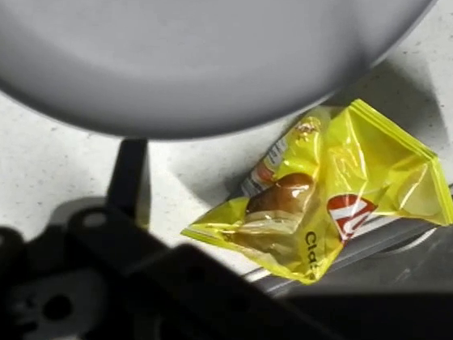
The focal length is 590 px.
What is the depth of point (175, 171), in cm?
37.0
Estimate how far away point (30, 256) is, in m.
0.11
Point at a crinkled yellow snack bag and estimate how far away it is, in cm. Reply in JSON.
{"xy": [349, 169], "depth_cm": 32.0}
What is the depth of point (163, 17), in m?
0.29
